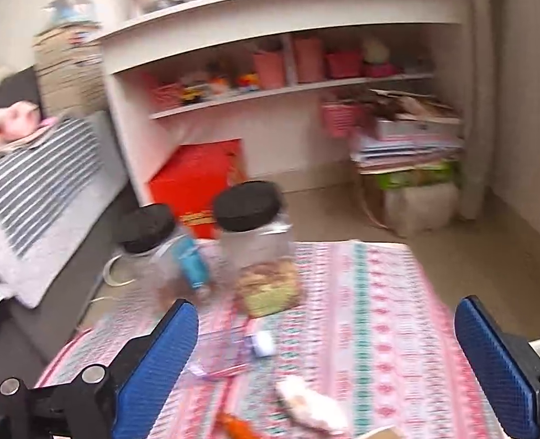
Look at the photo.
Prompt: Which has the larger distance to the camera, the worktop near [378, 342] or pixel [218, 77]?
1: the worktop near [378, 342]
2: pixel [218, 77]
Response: 2

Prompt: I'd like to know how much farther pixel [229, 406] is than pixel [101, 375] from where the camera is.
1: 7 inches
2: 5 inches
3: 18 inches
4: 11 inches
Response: 4

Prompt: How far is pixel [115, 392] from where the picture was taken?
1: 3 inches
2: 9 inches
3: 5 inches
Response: 1

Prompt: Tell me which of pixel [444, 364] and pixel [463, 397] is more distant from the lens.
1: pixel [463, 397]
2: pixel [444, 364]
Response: 2

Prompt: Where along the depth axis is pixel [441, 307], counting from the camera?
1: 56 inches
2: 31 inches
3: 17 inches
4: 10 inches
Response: 3

